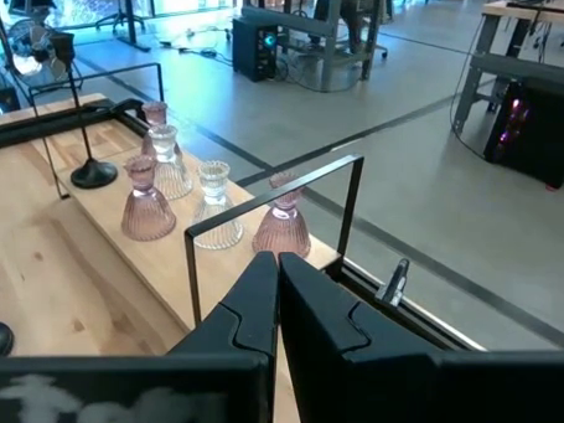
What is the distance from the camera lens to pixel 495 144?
9.095 ft

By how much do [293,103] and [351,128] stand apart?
0.634m

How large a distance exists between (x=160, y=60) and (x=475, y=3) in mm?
3959

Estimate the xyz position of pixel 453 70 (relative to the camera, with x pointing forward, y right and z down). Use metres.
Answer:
(4.458, 1.813, -1.511)

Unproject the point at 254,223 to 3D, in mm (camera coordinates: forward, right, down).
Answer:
(506, -35, 15)

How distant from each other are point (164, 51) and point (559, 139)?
159.33 inches

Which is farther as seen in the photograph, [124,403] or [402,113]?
[402,113]

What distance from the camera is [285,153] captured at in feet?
9.103

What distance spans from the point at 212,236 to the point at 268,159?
7.401 ft

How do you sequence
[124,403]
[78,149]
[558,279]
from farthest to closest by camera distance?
[558,279], [78,149], [124,403]

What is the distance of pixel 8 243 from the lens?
0.516 m

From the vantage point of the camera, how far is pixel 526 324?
1689 millimetres

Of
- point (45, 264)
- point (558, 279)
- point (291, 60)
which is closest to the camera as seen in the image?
point (45, 264)

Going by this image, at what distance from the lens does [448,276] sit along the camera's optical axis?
1884mm

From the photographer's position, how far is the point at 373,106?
11.600 feet

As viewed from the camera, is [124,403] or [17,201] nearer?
[124,403]

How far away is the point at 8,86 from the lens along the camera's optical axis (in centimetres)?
221.0

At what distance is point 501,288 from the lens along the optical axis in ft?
6.052

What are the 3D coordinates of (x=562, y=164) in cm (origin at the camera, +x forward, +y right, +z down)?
(253.1, 164.8, -28.0)

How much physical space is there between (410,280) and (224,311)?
1872mm

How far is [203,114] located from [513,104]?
2.162 meters

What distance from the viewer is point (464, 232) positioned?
2159 mm
